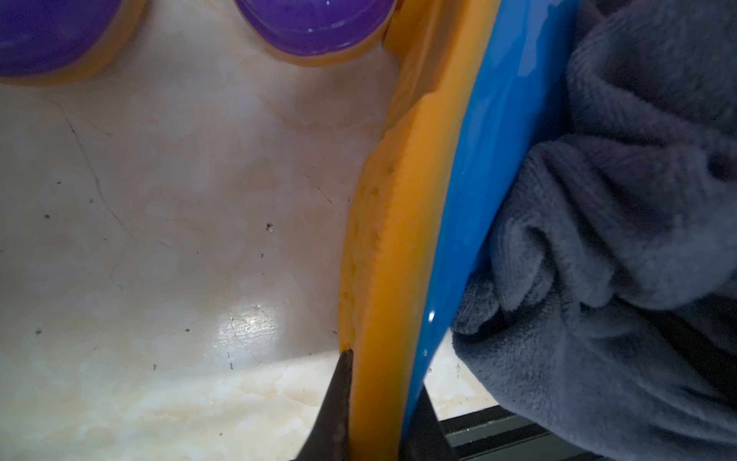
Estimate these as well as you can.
If you measured straight from the spot at <209, 157> to the spot at <168, 373> with a ruler, what would you get in centimeters? Answer: approx. 9.9 centimetres
How far away does the spot at <97, 211> sit from the point where this was shot in centimeters? Answer: approx. 11.3 centimetres
Tell me the distance between the camera and the spot at <209, 157>. [centimeters] Answer: approx. 12.0 centimetres
Is the distance from the camera to the spot at <168, 373> greater than the distance to the spot at <526, 304>? True or false? Answer: true
The spot at <323, 129> is how far from the camera in centimeters? Answer: approx. 12.9 centimetres
I'd like to know which is nearer the camera: the spot at <239, 80> or the spot at <567, 162>. Answer: the spot at <567, 162>
What distance is there between the spot at <323, 129> and the spot at <97, 211> in centimeters? Answer: approx. 10.6 centimetres
How far are the spot at <567, 162> and the spot at <239, 80> from each other in centimeters? Answer: approx. 13.6 centimetres
